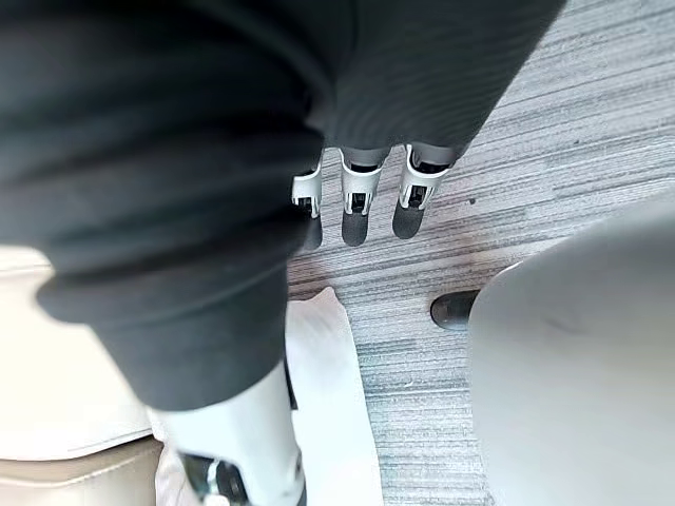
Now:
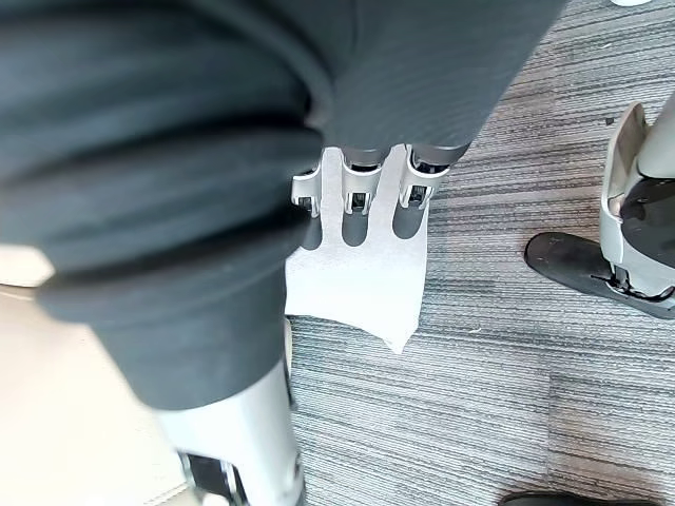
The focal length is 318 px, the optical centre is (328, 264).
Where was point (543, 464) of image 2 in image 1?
[482, 490]
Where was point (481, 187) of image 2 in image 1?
[389, 260]
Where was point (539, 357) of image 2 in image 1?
[461, 399]
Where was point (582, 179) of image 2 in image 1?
[462, 248]
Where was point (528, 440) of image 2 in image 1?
[468, 471]
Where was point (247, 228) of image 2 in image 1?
on the gripper
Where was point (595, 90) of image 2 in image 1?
[457, 176]
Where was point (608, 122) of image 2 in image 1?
[471, 202]
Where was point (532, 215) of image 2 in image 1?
[431, 281]
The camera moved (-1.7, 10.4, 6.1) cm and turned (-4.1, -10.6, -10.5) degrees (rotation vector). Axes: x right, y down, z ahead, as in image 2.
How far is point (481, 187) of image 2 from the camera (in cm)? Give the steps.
Same point in image 1: (389, 260)
Lens distortion: small
Corrected for the turn = (389, 260) rotated by (4.1, 10.6, 10.5) degrees = (455, 254)
Parallax in y = 254 - 187 = 67 px
Pixels from centre = 254 - 264 = -10 px
Depth = (focal length × move down - pixels from centre × move ahead) / parallax = (318 × 10.4 - (-10) × 6.1) / 67 = (3307.2 - (-61)) / 67 = 3368.2 / 67 = 50.3 cm
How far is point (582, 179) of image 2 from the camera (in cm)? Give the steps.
Same point in image 1: (462, 248)
Lens distortion: small
Corrected for the turn = (462, 248) rotated by (4.1, 10.6, 10.5) degrees = (541, 255)
Parallax in y = 255 - 179 = 76 px
Pixels from centre = 255 - 264 = -9 px
Depth = (focal length × move down - pixels from centre × move ahead) / parallax = (318 × 10.4 - (-9) × 6.1) / 76 = (3307.2 - (-54.9)) / 76 = 3362.1 / 76 = 44.2 cm
